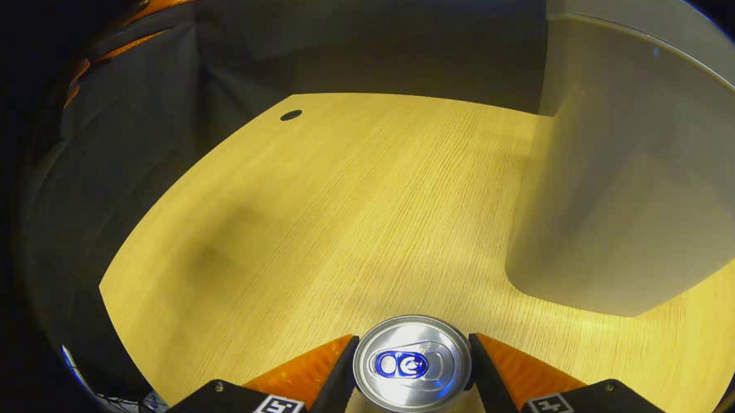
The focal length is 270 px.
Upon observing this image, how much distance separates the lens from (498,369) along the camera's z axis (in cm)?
8.2

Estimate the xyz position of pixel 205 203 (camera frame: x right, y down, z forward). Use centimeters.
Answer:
(-29.5, -1.4, 40.8)

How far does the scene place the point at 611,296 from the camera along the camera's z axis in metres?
0.131

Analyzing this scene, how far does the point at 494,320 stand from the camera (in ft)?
0.616

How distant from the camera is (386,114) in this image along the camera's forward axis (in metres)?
0.478

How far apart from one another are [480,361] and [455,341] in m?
0.018

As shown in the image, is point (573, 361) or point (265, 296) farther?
point (265, 296)

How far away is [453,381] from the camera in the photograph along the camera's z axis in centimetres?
9.2

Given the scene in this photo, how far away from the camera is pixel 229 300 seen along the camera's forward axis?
260mm

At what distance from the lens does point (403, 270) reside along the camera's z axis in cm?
24.6

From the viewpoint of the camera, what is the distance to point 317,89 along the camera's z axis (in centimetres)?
63.4

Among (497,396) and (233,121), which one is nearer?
(497,396)

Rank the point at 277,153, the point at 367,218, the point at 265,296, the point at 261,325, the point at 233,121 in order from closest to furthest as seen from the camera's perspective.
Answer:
the point at 261,325, the point at 265,296, the point at 367,218, the point at 277,153, the point at 233,121

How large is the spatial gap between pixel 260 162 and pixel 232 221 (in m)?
0.146

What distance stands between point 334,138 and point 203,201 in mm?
275

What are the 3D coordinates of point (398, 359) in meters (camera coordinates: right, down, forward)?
(0.012, 0.082, 0.104)

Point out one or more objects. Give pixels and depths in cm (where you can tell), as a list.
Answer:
- pale grey garbage bin (624, 189)
- pop can (412, 365): 10.0 cm
- wooden table (345, 205): 32.4 cm

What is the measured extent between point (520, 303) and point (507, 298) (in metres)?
0.013
